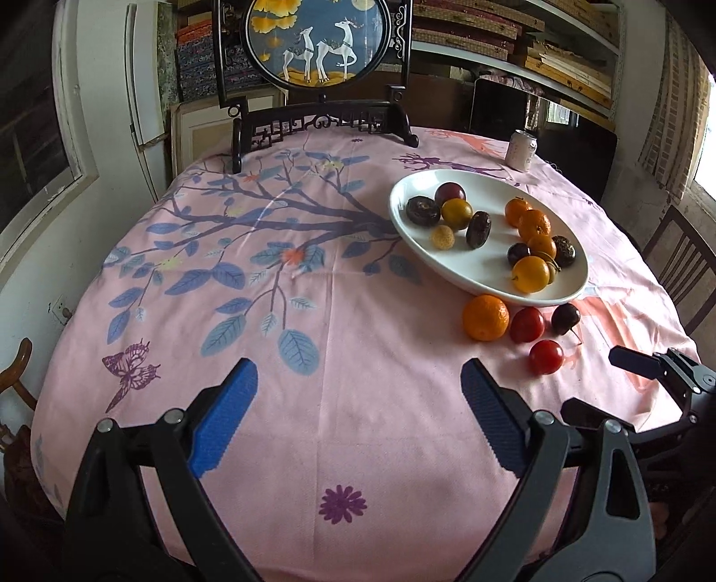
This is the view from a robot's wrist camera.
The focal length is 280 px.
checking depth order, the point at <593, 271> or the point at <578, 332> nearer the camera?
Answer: the point at <578, 332>
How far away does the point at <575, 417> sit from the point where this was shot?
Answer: 109 millimetres
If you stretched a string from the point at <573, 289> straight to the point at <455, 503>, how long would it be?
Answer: 227 millimetres
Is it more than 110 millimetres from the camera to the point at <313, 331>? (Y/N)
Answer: Y
